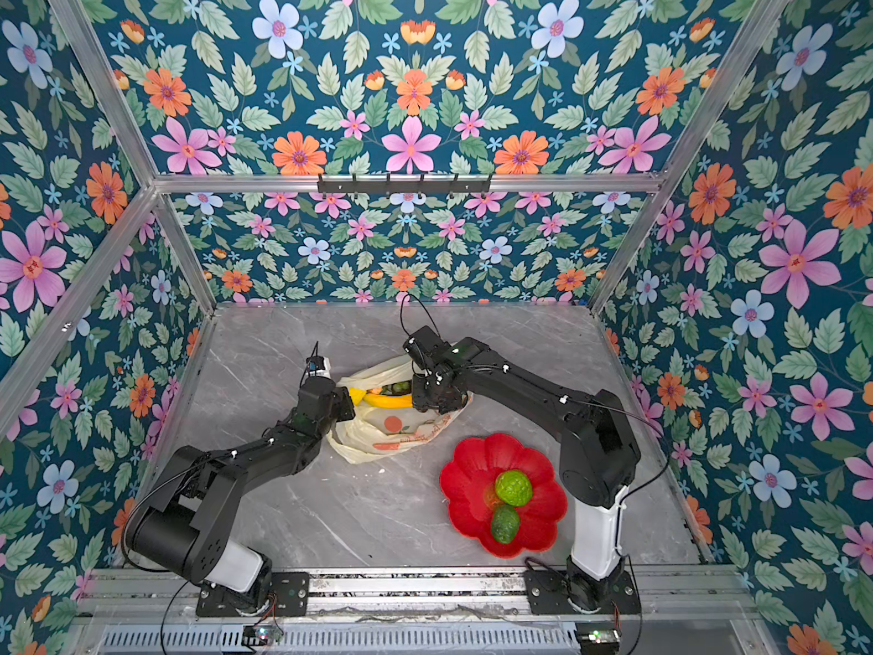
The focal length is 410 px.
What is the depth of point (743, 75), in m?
0.766
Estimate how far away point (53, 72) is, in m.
0.695
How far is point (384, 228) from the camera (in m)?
1.066
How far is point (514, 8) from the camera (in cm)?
70.7
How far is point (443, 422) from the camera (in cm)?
89.8
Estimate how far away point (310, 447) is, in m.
0.690
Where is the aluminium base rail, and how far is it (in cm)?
(472, 598), 75.3 cm
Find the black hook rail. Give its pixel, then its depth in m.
(457, 185), 0.935 m
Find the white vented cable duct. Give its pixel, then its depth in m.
(435, 639), 0.716 m
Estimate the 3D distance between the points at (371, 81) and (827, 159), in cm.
76.0
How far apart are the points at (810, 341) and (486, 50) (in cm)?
74.2
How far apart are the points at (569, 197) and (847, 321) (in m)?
0.563
